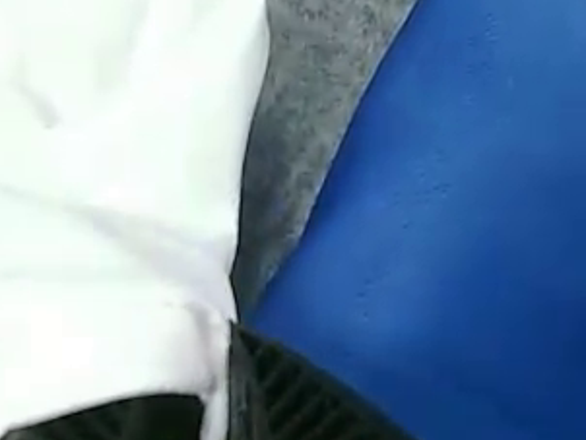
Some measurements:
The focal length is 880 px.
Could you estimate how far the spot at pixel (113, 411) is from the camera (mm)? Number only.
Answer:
109
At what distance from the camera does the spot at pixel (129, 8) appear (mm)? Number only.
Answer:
147
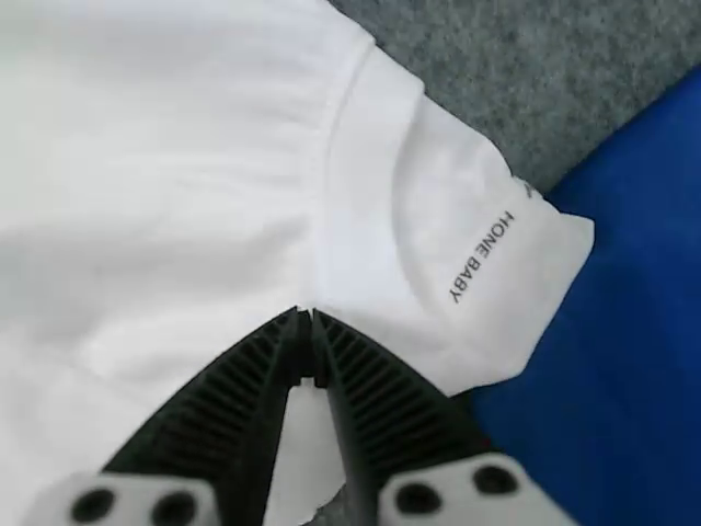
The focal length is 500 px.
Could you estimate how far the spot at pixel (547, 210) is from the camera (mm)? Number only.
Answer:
142
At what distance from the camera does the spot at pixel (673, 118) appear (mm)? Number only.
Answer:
152
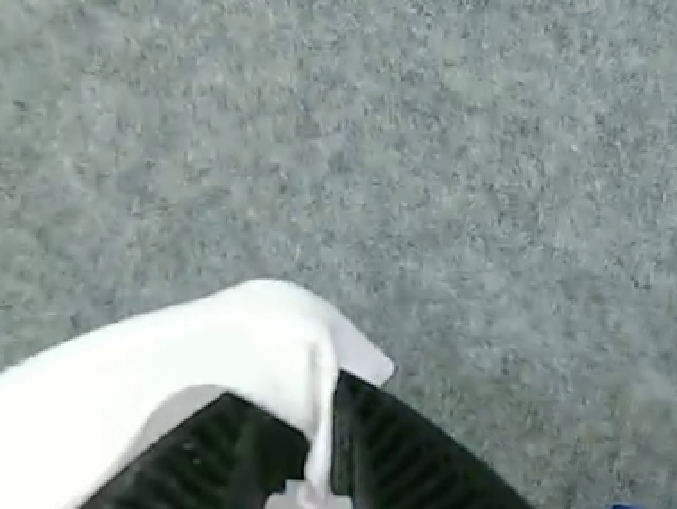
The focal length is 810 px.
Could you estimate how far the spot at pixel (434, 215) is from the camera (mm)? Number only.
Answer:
186
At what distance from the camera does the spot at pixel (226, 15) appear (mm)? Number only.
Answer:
186
